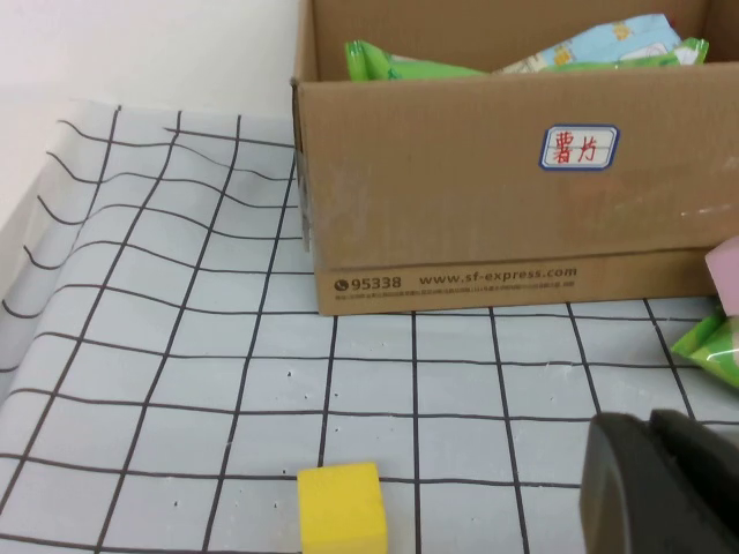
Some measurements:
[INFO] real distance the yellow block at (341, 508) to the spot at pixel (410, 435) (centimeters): 7.6
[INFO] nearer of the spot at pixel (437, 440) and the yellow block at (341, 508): yellow block at (341, 508)
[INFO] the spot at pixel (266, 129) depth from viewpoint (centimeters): 59.0
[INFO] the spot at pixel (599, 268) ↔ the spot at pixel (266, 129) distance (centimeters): 30.8
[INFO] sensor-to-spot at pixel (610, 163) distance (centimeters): 36.7
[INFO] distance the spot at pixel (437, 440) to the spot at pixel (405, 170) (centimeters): 14.1
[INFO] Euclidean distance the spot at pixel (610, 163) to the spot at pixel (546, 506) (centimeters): 17.7
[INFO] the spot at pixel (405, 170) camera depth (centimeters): 36.4
